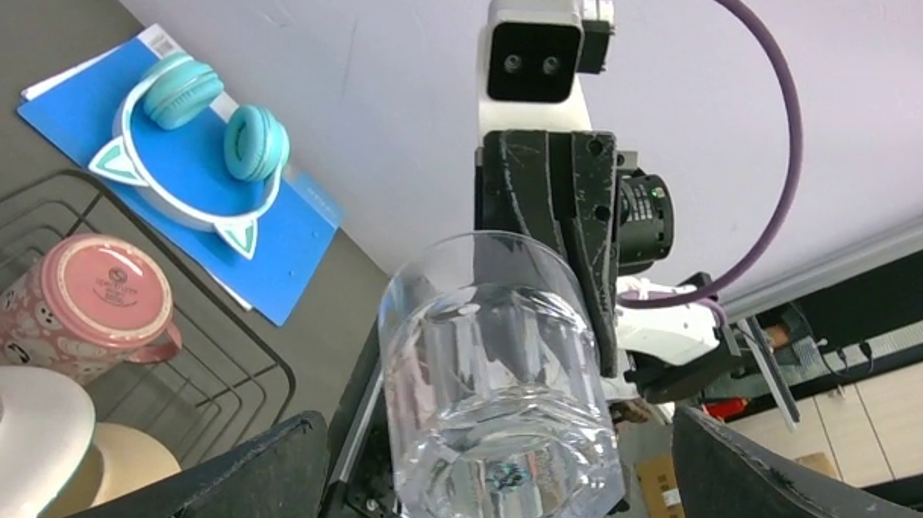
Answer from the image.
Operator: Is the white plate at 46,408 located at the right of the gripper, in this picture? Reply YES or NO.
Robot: NO
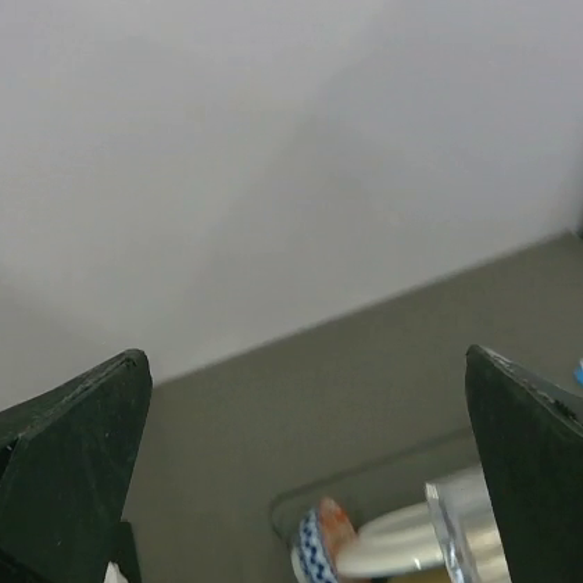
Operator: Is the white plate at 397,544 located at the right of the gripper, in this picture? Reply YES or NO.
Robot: YES
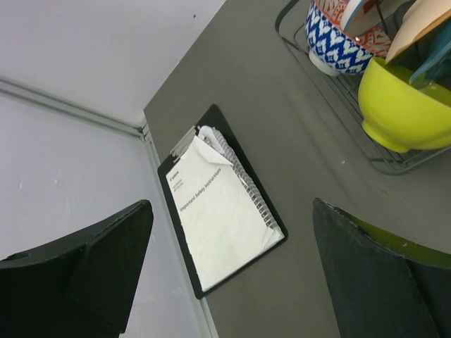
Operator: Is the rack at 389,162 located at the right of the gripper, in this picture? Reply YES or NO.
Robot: YES
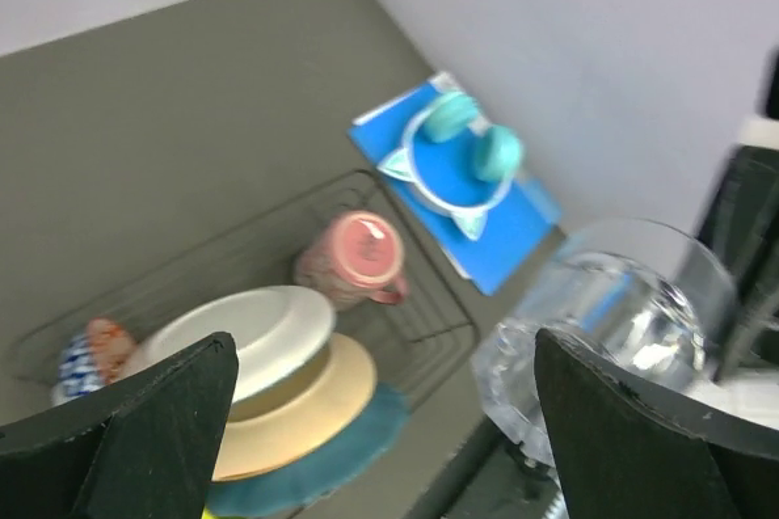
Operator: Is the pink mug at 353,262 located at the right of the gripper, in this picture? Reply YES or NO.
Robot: NO
